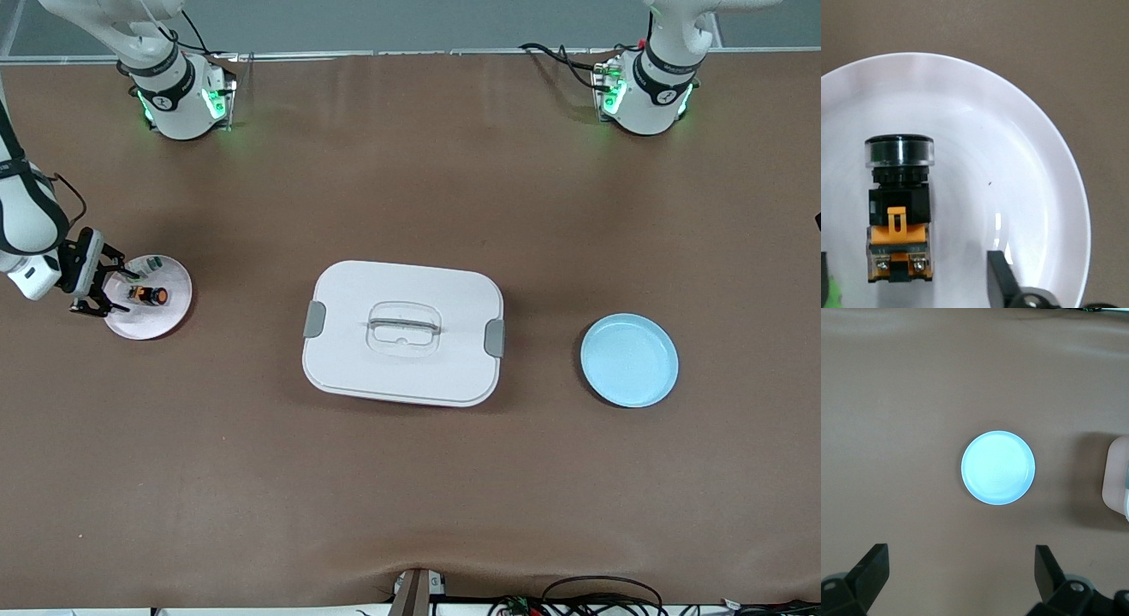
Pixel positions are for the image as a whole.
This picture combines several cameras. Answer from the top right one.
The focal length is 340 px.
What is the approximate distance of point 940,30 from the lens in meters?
0.22

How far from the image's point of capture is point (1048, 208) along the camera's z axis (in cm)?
18.7

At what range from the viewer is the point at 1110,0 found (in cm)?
23.0

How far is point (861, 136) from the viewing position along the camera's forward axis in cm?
19.1

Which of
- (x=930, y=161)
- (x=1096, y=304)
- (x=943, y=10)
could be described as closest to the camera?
(x=1096, y=304)

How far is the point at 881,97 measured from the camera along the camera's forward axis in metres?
0.20

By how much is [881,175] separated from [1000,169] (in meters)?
0.07

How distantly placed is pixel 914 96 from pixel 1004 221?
3.45 inches

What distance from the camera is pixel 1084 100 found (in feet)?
0.69

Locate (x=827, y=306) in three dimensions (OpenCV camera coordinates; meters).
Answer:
(-0.070, 0.073, 0.156)

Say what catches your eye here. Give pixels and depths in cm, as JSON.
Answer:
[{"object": "plate", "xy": [1014, 157], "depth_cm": 19.4}, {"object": "orange switch", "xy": [899, 210], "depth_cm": 15.2}]

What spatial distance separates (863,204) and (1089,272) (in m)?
0.13

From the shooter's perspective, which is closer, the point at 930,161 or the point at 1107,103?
the point at 930,161

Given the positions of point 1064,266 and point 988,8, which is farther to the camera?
point 988,8

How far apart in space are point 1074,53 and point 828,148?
0.16 meters

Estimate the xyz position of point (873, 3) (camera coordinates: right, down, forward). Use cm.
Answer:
(-6.9, -10.3, 21.9)

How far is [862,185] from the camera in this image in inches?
7.28

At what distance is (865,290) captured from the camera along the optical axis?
0.565ft
